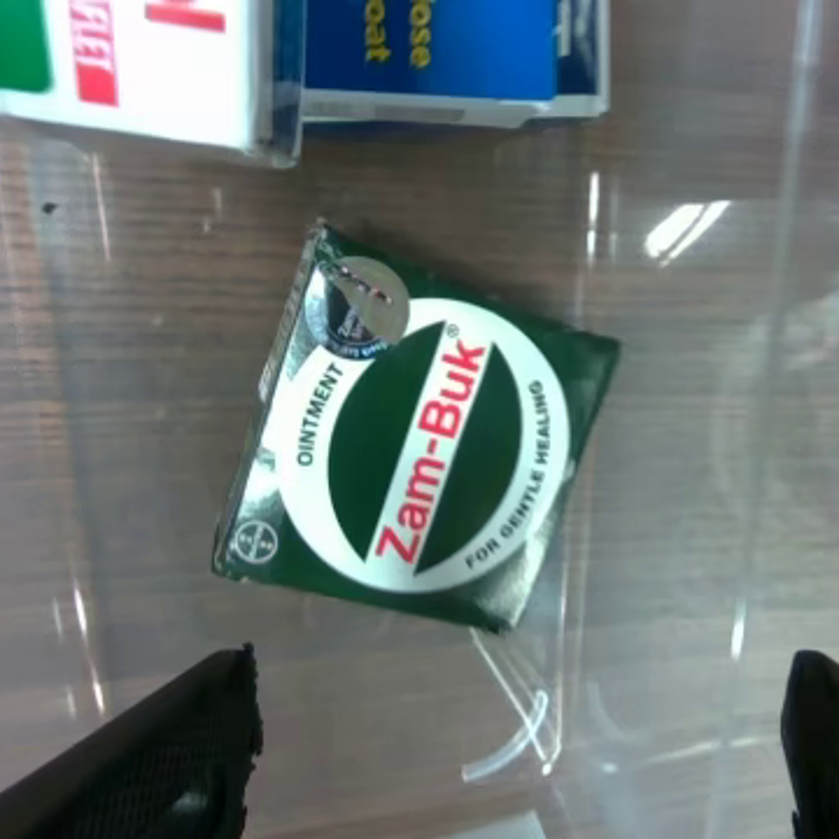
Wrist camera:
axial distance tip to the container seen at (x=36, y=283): 0.07 metres.
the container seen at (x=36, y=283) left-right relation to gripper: Left.
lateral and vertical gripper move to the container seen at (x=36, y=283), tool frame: Left: 0.09 metres / up: 0.03 metres.
